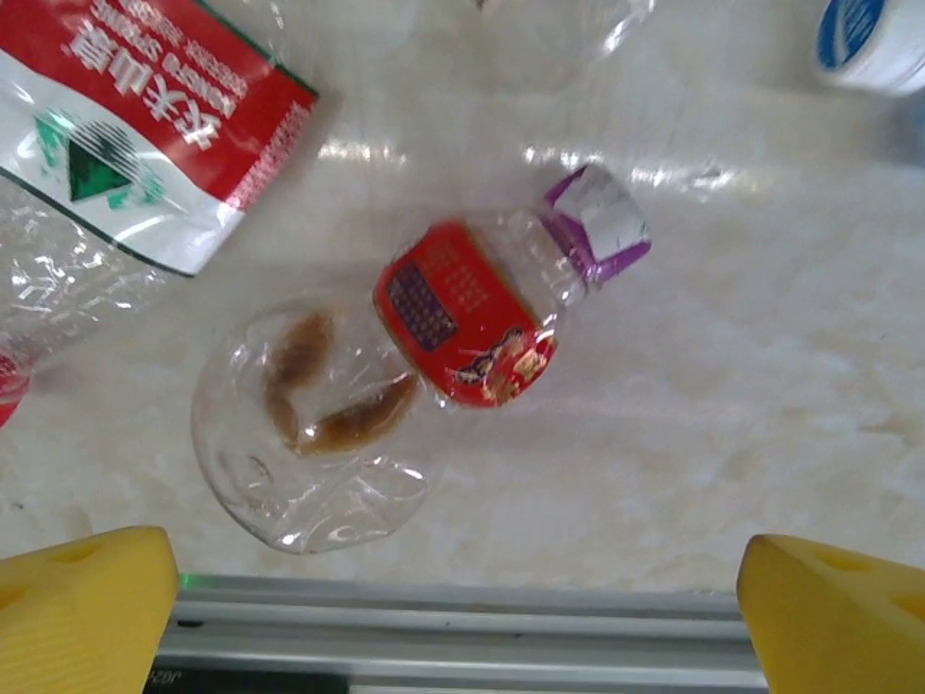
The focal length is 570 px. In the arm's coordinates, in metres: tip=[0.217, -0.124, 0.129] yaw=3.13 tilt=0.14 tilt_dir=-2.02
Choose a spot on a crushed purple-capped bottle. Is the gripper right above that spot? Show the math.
Crushed purple-capped bottle: pixel (460, 310)
Going straight down, the gripper lands at: (443, 402)
Offset right in the picture ≈ 0.005 m
Offset up in the picture ≈ 0.025 m
Picture right, in the arm's axes = (cos(yaw), sin(yaw)) = (cos(3.13), sin(3.13)) = (-1.000, 0.012)
Picture up, in the arm's axes = (-sin(yaw), cos(yaw)) = (-0.012, -1.000)
Move = offset right × picture right + offset up × picture up = 0.005 × (-1.000, 0.012) + 0.025 × (-0.012, -1.000) = (-0.005, -0.025) m
New position = tip + move = (0.217, -0.124) + (-0.005, -0.025) = (0.212, -0.149) m
Distance to move = √((-0.005)² + (-0.025)²) = 0.025 m
Lined up (within 0.02 m)? 0.025 ≥ 0.02, so no
